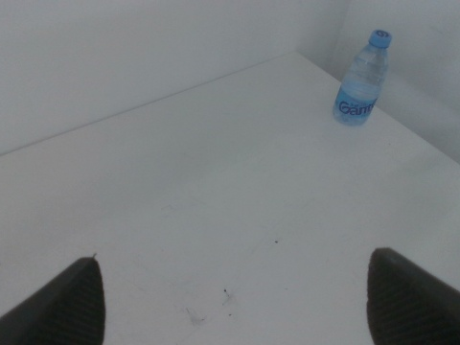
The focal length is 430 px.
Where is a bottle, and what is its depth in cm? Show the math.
Pixel: (366, 75)
Edge pixels: (344, 124), (384, 30)
Size in the image = √((384 − 344)² + (124 − 30)²) = 102 px
True size ≈ 16.5 cm
Depth = focal length × true size ÷ size in the image = 430 × 16.5 ÷ 102 = 69.6 cm
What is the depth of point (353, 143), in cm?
72.9
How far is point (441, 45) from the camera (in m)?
0.80
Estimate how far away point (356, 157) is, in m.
0.70
